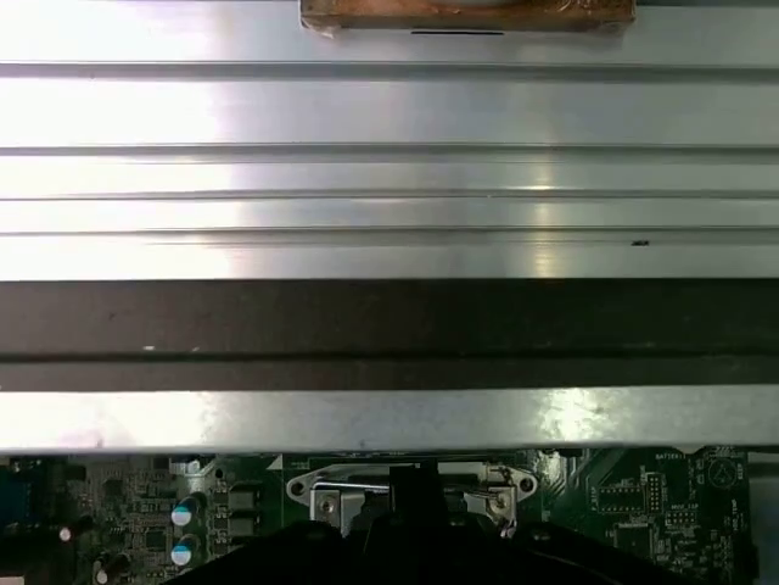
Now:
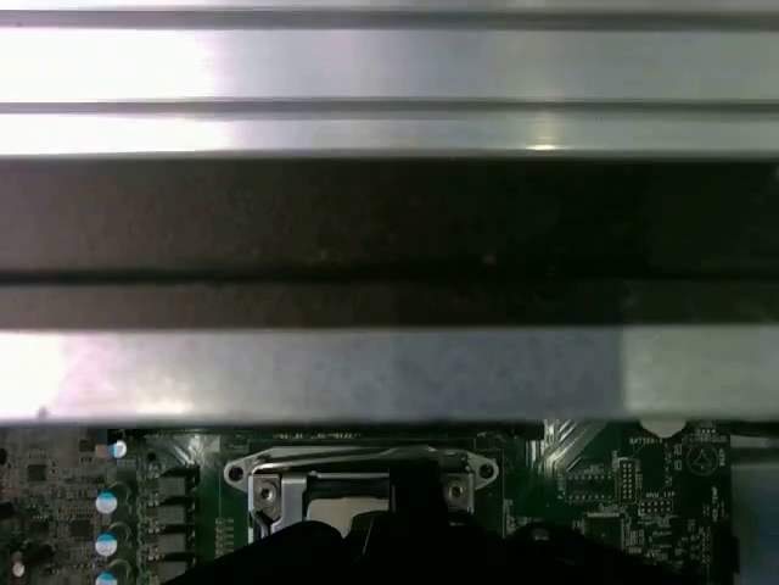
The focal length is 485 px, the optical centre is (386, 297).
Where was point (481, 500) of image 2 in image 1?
[522, 511]
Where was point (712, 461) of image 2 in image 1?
[731, 475]
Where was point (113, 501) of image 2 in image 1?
[188, 514]
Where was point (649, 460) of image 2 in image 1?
[674, 474]
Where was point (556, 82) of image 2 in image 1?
[583, 127]
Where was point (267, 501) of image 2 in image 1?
[328, 513]
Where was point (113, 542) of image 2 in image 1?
[187, 553]
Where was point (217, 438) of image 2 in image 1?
[280, 455]
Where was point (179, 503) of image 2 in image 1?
[248, 517]
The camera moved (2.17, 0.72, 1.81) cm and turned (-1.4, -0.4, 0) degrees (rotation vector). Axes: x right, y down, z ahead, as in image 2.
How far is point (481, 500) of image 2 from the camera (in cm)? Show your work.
Match in image 1: (522, 511)
Lens distortion: small
With the camera's turn undone = (522, 511) rotated by (1.4, 0.4, 0) degrees = (524, 497)
Shift in x = 524 - 481 = 43 px
Pixels from centre = 524 - 386 = 138 px
Depth = (focal length * move right - pixels from centre * move ahead) / shift = (485 * 2.17 - 138 * 1.81) / 43 = (1052.45 - 249.78) / 43 = 802.67 / 43 = 18.7 cm
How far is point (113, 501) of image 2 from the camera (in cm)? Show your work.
Match in image 1: (188, 514)
Lens distortion: small
With the camera's turn undone = (188, 514) rotated by (1.4, 0.4, 0) degrees = (194, 499)
Shift in x = 194 - 113 = 81 px
Pixels from centre = 194 - 386 = -192 px
Depth = (focal length * move right - pixels from centre * move ahead) / shift = (485 * 2.17 - (-192) * 1.81) / 81 = (1052.45 - (-347.52)) / 81 = 1399.97 / 81 = 17.3 cm
